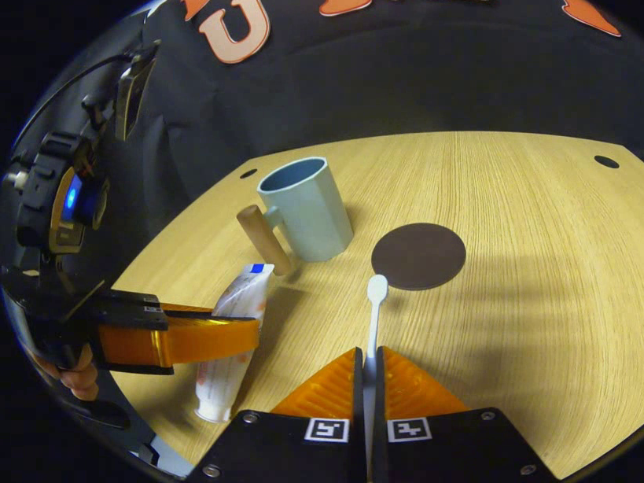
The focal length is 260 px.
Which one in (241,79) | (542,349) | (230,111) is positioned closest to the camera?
(542,349)

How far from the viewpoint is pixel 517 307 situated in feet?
0.435

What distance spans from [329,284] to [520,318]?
16.0cm

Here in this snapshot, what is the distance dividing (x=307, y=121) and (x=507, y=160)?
0.499 m

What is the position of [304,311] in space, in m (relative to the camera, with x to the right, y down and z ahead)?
(-0.016, 0.066, 0.207)

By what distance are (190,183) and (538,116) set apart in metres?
0.998

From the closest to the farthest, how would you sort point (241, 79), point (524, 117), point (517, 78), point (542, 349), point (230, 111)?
1. point (542, 349)
2. point (517, 78)
3. point (524, 117)
4. point (241, 79)
5. point (230, 111)

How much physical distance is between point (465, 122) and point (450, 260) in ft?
1.380

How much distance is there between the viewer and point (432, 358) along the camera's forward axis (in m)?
0.134

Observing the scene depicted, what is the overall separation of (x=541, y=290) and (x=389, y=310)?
121 mm

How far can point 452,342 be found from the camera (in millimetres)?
137

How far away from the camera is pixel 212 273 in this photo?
1.016 ft

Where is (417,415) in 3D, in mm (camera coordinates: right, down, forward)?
(32, 75, 68)

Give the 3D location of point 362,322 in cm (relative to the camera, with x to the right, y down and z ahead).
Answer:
(2.9, 6.9, 17.8)

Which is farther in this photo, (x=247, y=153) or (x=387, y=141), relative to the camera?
(x=247, y=153)

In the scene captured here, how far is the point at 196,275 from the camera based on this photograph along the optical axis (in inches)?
12.66

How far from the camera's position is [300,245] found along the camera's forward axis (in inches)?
9.50

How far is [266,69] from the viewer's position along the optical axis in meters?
0.515

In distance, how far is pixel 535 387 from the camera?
0.275ft

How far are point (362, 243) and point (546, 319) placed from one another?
0.604 feet

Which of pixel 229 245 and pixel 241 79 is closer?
pixel 229 245

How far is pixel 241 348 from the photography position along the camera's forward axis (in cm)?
14.5

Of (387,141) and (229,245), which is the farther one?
(387,141)
